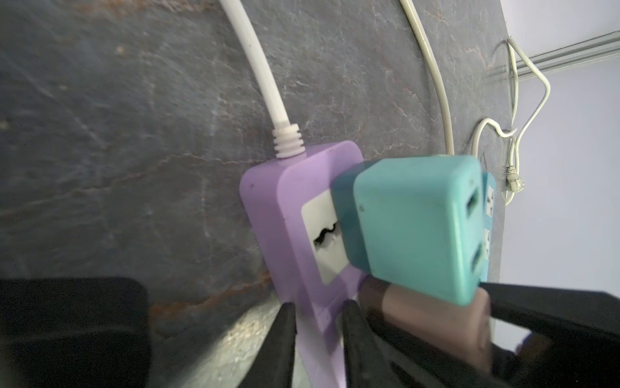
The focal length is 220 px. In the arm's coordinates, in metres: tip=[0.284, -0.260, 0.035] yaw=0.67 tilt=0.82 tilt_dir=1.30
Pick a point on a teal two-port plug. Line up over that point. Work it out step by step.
Teal two-port plug: pixel (416, 221)
Going straight down, the gripper lands at: (312, 316)
Gap right in the image ≈ 0.003 m
Gap up in the image ≈ 0.042 m
Image right, in the arm's axes = (cos(yaw), sin(yaw)) = (cos(0.67), sin(0.67)) = (0.784, 0.621)
Image up, in the arm's axes = (-sin(yaw), cos(yaw)) = (-0.621, 0.784)
Move = gap right * image right + gap up * image up = 0.003 * (0.784, 0.621) + 0.042 * (-0.621, 0.784) = (-0.024, 0.035) m
New position = tip + move = (0.284, -0.260) + (-0.024, 0.035) = (0.260, -0.225) m
Length of the move = sqrt((-0.024)^2 + 0.035^2) = 0.042 m
Already lined up (within 0.02 m)? 0.042 >= 0.02, so no
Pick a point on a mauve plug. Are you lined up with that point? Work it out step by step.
Mauve plug: pixel (433, 312)
Going straight down, the gripper lands at: (312, 316)
Gap right in the image ≈ 0.023 m
Gap up in the image ≈ 0.010 m
Image right, in the arm's axes = (cos(yaw), sin(yaw)) = (cos(0.67), sin(0.67)) = (0.784, 0.621)
Image up, in the arm's axes = (-sin(yaw), cos(yaw)) = (-0.621, 0.784)
Move = gap right * image right + gap up * image up = 0.023 * (0.784, 0.621) + 0.010 * (-0.621, 0.784) = (0.012, 0.022) m
New position = tip + move = (0.284, -0.260) + (0.012, 0.022) = (0.296, -0.238) m
Length of the move = sqrt(0.012^2 + 0.022^2) = 0.025 m
Lined up (within 0.02 m)? 0.025 >= 0.02, so no
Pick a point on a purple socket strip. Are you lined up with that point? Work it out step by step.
Purple socket strip: pixel (278, 201)
Going straight down, the gripper lands at: (312, 316)
Gap right in the image ≈ -0.021 m
Gap up in the image ≈ 0.047 m
Image right, in the arm's axes = (cos(yaw), sin(yaw)) = (cos(0.67), sin(0.67)) = (0.784, 0.621)
Image up, in the arm's axes = (-sin(yaw), cos(yaw)) = (-0.621, 0.784)
Move = gap right * image right + gap up * image up = -0.021 * (0.784, 0.621) + 0.047 * (-0.621, 0.784) = (-0.046, 0.024) m
New position = tip + move = (0.284, -0.260) + (-0.046, 0.024) = (0.238, -0.236) m
Length of the move = sqrt((-0.046)^2 + 0.024^2) = 0.052 m
Lined up (within 0.02 m)? 0.052 >= 0.02, so no
